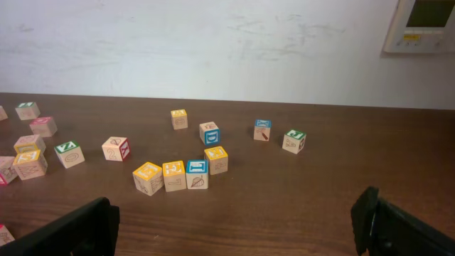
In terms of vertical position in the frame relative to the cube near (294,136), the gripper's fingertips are further down.
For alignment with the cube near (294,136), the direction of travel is right.
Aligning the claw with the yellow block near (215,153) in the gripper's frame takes 1.7 centimetres left and 11.9 centimetres down.
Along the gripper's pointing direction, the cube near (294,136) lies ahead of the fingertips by 30.6 centimetres.
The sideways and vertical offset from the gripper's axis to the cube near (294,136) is 12.4 centimetres right and 11.9 centimetres down.
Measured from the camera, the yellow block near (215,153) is 36.8 centimetres away.
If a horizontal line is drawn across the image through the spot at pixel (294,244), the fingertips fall above it.
